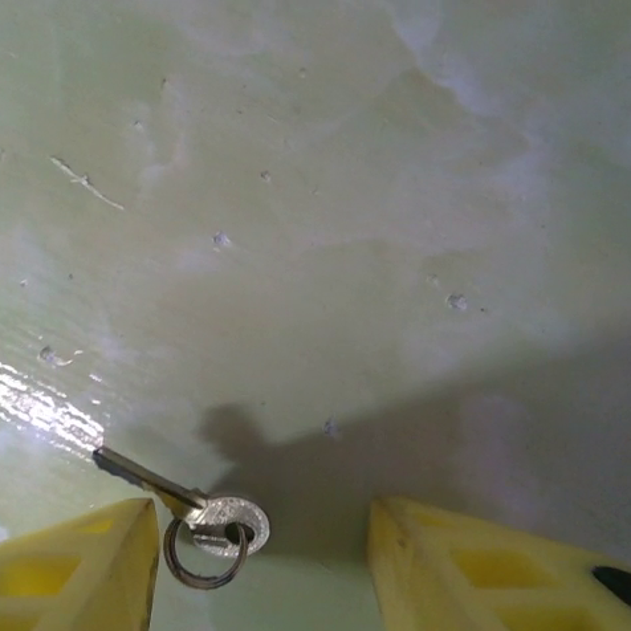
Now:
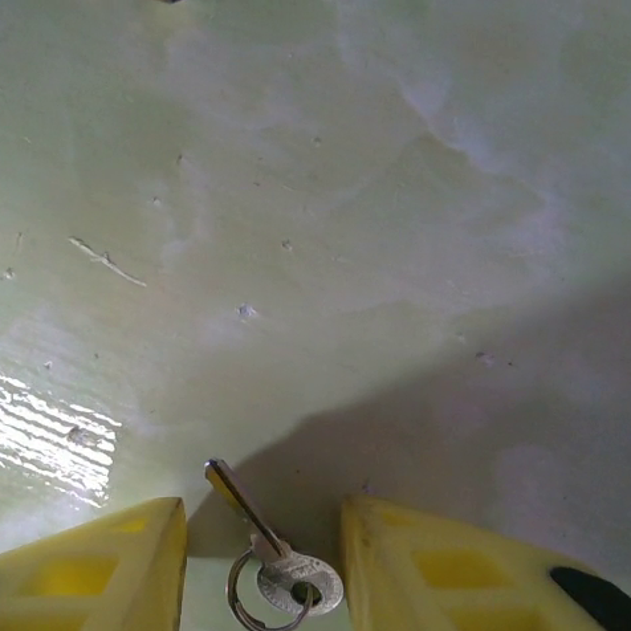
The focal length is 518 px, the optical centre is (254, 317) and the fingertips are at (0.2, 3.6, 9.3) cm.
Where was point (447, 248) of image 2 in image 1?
[427, 188]
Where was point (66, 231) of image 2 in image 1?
[48, 150]
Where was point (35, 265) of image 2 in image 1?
[15, 183]
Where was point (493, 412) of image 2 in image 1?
[462, 357]
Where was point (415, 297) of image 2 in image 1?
[391, 236]
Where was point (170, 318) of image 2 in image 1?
[145, 243]
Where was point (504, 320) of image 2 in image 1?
[479, 264]
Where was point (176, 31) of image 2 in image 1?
out of view
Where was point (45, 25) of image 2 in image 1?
out of view
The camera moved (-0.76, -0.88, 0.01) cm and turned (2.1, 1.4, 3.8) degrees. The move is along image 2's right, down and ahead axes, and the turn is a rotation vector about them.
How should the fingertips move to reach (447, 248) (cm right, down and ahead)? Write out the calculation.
Match in image 1: (427, 188)
Lens distortion: small
With the camera's turn undone = (427, 188) rotated by (-2.1, -1.4, -3.8) degrees = (403, 198)
Shift in y = 198 - 248 = -50 px
Pixels from centre = 198 - 317 = -119 px
Depth = (focal length · move down - pixels from centre · move ahead) / shift = (518 · (-0.88) - (-119) · 0.01) / (-50) = (-455.84 - (-1.19)) / (-50) = -454.65 / (-50) = 9.1 cm
Right of the camera = (x - centre x) · depth / focal length = (447 - 254) · 9.1 / 518 = 3.4 cm
Down from the camera = (y - centre y) · depth / focal length = (248 - 317) · 9.1 / 518 = -1.2 cm
From the fingertips = (right, down, depth) - fingertips = (3.4, -1.2, 9.1) - (0.2, 3.6, 9.3) = (3.2, -4.8, -0.2) cm
Is that point where the fingertips would close? no
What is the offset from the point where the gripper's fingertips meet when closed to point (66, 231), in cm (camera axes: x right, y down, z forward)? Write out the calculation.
Match in image 1: (48, 150)
Lens distortion: small
With the camera's turn undone = (48, 150) rotated by (-2.1, -1.4, -3.8) degrees = (25, 183)
Shift in y = 183 - 231 = -48 px
Pixels from centre = 183 - 317 = -134 px
Depth = (focal length · move down - pixels from centre · move ahead) / shift = (518 · (-0.88) - (-134) · 0.01) / (-48) = (-455.84 - (-1.34)) / (-48) = -454.5 / (-48) = 9.5 cm
Right of the camera = (x - centre x) · depth / focal length = (66 - 254) · 9.5 / 518 = -3.4 cm
Down from the camera = (y - centre y) · depth / focal length = (231 - 317) · 9.5 / 518 = -1.6 cm
From the fingertips = (right, down, depth) - fingertips = (-3.4, -1.6, 9.5) - (0.2, 3.6, 9.3) = (-3.6, -5.2, 0.2) cm
Is that point where the fingertips would close? no
